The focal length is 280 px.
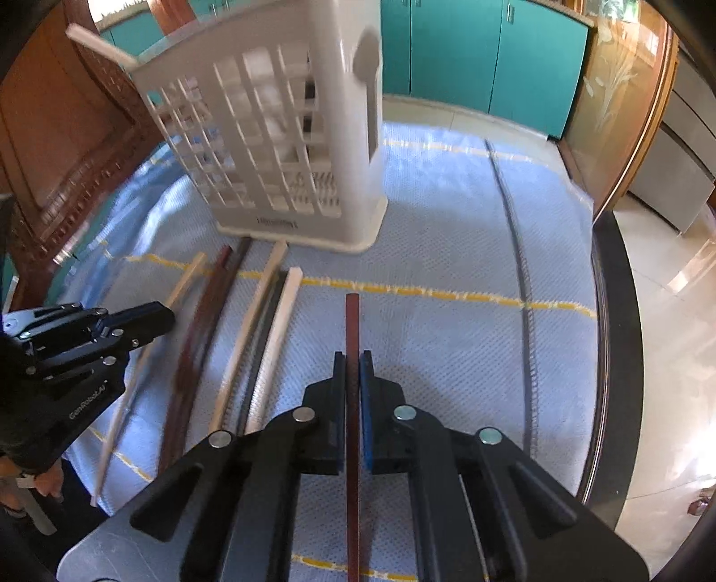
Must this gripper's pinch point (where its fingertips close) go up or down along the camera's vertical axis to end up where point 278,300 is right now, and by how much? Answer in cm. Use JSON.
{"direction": "up", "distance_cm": 3.0}

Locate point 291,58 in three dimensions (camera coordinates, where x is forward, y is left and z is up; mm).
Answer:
(76, 24, 89)

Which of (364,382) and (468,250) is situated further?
(468,250)

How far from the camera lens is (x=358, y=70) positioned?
0.085m

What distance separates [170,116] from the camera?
0.355 feet

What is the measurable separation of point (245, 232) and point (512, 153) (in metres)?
0.253

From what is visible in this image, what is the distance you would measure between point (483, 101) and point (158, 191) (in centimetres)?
144.2

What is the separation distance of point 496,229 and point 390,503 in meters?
0.178

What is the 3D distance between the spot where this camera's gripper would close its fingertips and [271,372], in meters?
0.047

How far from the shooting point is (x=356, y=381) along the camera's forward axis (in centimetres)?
12.2

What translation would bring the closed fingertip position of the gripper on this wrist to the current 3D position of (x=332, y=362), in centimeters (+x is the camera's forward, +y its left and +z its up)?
(1.1, 1.3, -0.1)

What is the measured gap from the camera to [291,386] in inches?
5.32

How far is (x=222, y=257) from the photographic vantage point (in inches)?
7.19

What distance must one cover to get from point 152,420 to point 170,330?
64 millimetres

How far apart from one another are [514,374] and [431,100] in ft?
4.915

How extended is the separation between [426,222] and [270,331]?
124 mm

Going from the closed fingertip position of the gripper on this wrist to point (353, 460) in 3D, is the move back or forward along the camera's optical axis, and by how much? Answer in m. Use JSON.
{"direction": "back", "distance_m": 0.027}

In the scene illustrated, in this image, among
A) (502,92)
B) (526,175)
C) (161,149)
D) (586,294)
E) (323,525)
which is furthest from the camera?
(502,92)

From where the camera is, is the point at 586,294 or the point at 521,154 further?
the point at 521,154

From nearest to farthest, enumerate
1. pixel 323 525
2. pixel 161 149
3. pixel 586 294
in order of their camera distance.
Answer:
pixel 323 525 → pixel 586 294 → pixel 161 149

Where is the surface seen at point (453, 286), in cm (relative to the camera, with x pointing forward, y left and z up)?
(15.4, -5.8, 0.2)

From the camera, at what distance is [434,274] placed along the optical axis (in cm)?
16.0

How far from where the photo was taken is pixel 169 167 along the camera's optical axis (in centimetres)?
25.4

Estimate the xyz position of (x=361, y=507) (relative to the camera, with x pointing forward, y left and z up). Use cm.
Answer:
(9.9, -0.3, -10.1)

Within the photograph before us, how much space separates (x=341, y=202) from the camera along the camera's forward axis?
144mm

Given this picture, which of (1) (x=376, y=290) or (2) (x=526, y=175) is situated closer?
(1) (x=376, y=290)

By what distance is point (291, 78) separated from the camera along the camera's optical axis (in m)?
0.085
